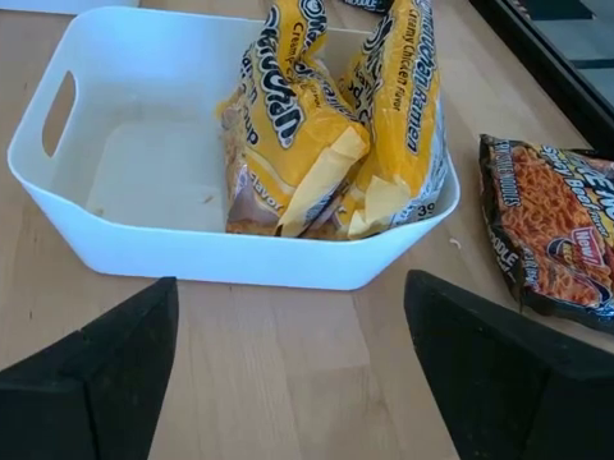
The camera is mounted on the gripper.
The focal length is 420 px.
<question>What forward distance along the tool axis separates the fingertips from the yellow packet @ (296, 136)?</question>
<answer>Approximately 2.8 inches.</answer>
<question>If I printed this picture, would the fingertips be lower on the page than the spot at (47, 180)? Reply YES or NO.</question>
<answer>YES.</answer>
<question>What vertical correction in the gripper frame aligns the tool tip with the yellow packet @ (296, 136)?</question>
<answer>Up by 1.3 inches.</answer>
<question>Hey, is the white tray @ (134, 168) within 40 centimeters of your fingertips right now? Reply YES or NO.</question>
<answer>YES</answer>
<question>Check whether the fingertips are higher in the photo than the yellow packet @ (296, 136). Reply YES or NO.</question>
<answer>NO.</answer>
